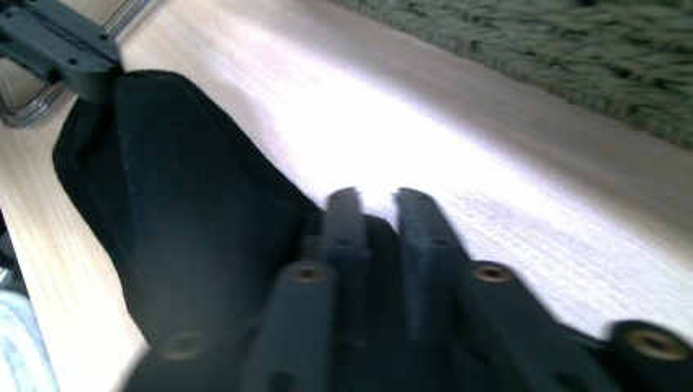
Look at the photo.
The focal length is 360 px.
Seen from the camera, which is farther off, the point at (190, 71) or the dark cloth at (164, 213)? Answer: The point at (190, 71), by depth.
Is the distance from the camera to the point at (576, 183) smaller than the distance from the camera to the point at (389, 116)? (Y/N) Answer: Y.
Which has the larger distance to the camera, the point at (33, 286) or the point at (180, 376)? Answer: The point at (33, 286) is the more distant one.
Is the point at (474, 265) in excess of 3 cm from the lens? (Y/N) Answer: Y.
